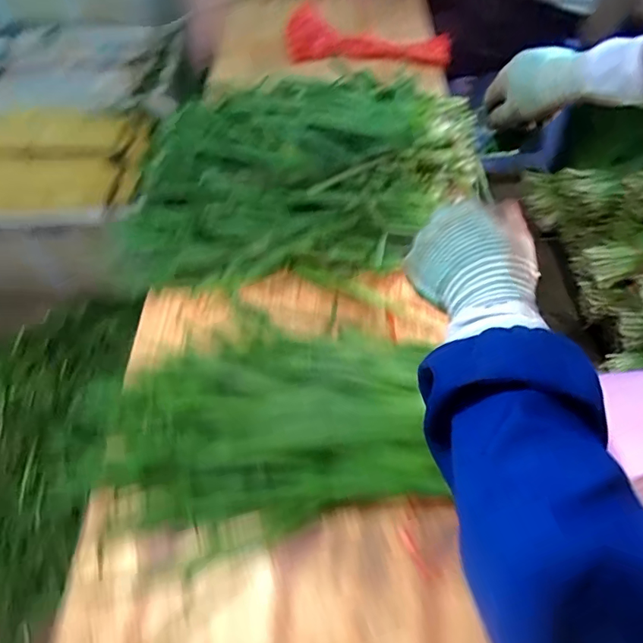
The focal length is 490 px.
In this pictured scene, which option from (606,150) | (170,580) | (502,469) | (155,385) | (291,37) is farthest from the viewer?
(606,150)

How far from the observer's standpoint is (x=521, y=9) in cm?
124.1

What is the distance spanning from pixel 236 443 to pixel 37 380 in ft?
2.933

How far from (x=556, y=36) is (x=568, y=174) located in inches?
14.52

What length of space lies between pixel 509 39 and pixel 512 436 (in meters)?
1.323

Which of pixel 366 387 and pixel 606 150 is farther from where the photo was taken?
pixel 606 150

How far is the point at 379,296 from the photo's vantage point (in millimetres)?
636

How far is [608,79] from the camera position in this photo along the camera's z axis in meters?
0.470

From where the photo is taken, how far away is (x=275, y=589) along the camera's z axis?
1.457ft

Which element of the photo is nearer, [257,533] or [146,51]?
[257,533]

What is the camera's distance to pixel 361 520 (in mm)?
471

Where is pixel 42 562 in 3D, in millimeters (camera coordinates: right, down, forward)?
(-555, 480, 980)

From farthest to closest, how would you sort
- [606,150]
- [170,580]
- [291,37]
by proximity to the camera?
[606,150] → [291,37] → [170,580]

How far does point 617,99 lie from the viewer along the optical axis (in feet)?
1.552

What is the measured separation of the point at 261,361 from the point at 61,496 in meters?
0.740

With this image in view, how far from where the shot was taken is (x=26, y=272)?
1.342 metres

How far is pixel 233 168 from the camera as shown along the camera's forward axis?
0.691m

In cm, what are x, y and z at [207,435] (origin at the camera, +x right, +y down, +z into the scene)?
(-11.0, 11.0, 47.6)

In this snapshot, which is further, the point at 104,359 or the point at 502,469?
the point at 104,359

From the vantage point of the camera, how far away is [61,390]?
1.157m

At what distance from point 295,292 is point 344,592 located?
34.9 centimetres

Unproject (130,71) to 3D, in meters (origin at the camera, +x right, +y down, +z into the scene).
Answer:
(-0.599, -0.782, 1.563)

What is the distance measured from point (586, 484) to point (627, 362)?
1.153 meters
